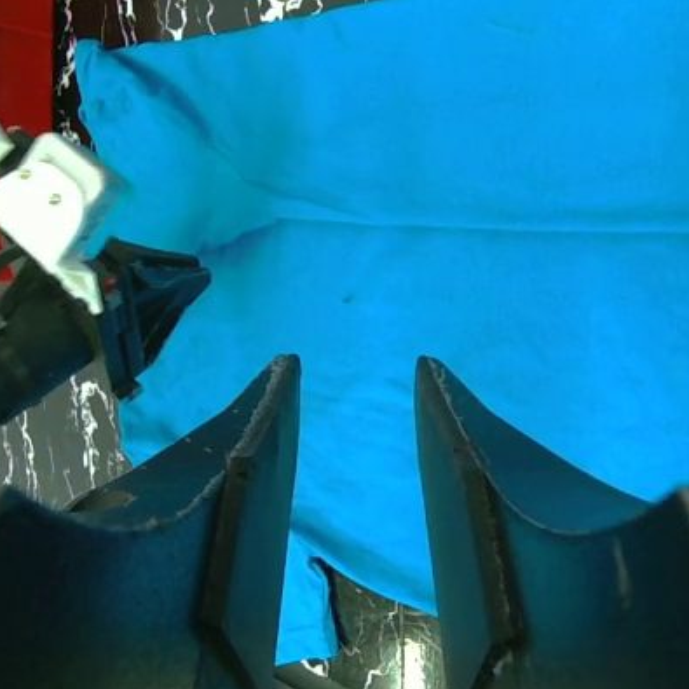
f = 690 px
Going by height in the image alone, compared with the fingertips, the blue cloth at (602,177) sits higher.
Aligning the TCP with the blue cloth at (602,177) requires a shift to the right.
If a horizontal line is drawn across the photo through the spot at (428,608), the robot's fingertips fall above it.
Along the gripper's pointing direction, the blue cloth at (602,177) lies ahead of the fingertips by 14.7 centimeters.
